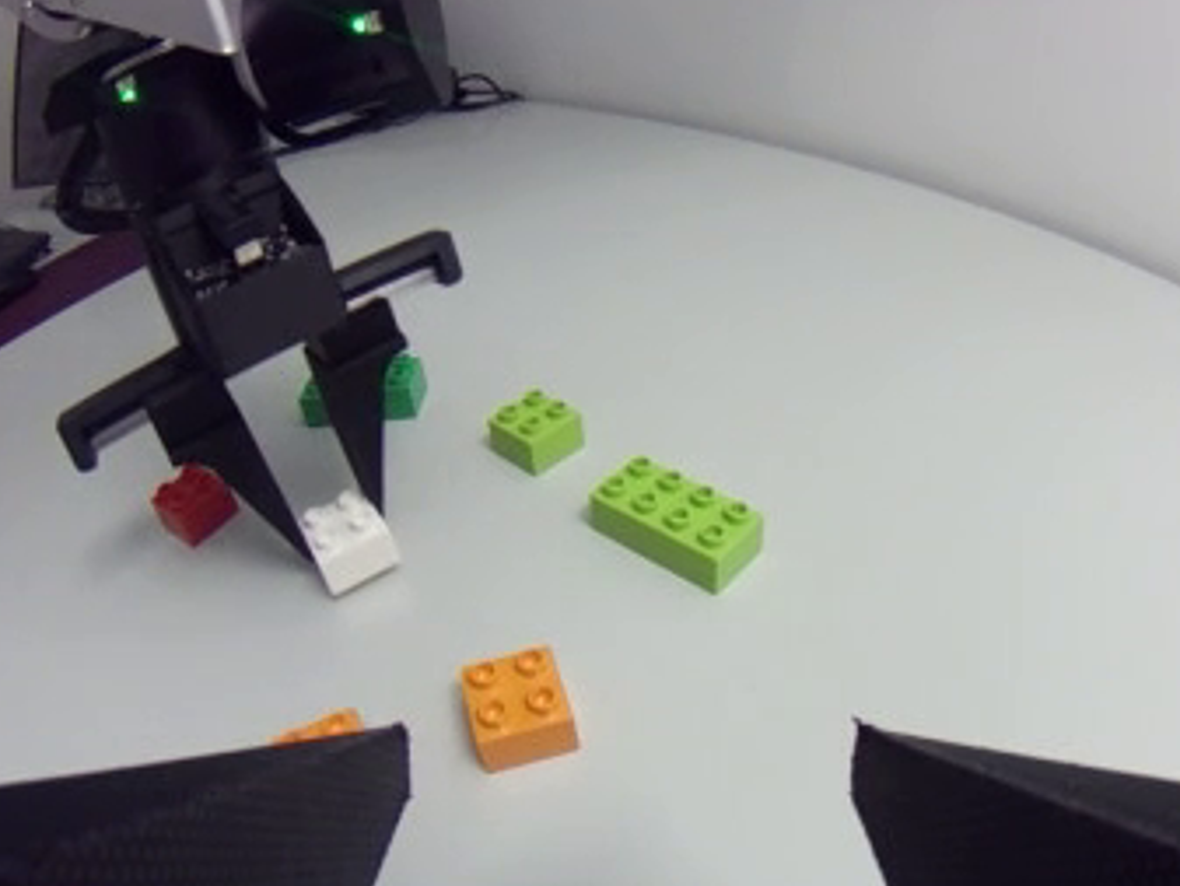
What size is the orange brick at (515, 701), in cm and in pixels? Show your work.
Physical size ~ 3.4 cm
Opposite edges: (504, 659), (531, 760)
Size in pixels = sqrt((531 - 504)**2 + (760 - 659)**2) = 105 px
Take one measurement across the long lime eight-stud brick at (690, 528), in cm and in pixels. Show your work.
Physical size ~ 6.6 cm
Opposite edges: (601, 484), (751, 559)
Size in pixels = sqrt((751 - 601)**2 + (559 - 484)**2) = 168 px
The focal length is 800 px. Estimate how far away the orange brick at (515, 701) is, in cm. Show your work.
Distance from the camera = focal length * physical size / size in pixels = 800 * 3.4 / 105 = 25.9 cm
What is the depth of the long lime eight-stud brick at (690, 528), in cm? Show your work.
Distance from the camera = focal length * physical size / size in pixels = 800 * 6.6 / 168 = 31.4 cm
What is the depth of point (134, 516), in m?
0.357
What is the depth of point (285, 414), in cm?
41.6
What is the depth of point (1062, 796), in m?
0.067
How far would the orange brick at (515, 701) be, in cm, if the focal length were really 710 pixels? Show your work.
Distance from the camera = focal length * physical size / size in pixels = 710 * 3.4 / 105 = 23.0 cm
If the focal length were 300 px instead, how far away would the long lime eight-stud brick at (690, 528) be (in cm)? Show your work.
Distance from the camera = focal length * physical size / size in pixels = 300 * 6.6 / 168 = 11.8 cm
